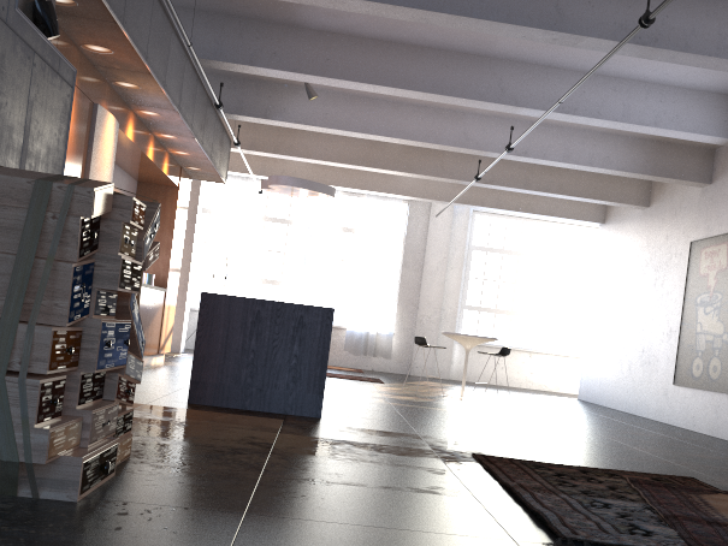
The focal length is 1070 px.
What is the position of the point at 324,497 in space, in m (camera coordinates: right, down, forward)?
(-0.18, 1.04, 4.90)

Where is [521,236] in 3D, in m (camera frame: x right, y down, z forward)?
(3.49, -0.82, 23.53)

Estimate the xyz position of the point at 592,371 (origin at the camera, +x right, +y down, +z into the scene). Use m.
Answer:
(4.34, 1.86, 19.92)

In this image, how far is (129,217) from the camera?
4.73 metres

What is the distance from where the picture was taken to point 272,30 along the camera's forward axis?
38.5ft

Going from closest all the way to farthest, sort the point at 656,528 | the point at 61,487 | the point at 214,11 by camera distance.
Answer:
the point at 61,487 < the point at 656,528 < the point at 214,11

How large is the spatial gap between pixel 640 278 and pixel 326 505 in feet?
45.4

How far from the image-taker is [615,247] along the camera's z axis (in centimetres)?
1951

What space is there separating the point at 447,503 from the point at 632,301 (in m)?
13.5

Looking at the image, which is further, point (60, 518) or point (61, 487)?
point (61, 487)

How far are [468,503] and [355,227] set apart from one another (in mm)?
18159

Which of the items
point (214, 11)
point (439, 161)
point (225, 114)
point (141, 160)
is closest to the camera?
point (214, 11)

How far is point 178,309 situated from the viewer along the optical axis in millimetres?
20060

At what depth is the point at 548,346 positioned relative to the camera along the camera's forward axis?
923 inches

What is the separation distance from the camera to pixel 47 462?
3.95 m

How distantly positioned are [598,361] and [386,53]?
970 centimetres

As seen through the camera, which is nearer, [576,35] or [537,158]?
[576,35]

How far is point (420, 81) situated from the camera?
38.6 feet

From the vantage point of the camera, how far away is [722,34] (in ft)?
29.4

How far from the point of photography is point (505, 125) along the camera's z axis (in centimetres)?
1475

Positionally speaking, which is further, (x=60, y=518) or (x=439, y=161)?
(x=439, y=161)

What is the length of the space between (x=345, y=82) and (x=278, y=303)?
3.50 m

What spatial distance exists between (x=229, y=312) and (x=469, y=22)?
10.4ft
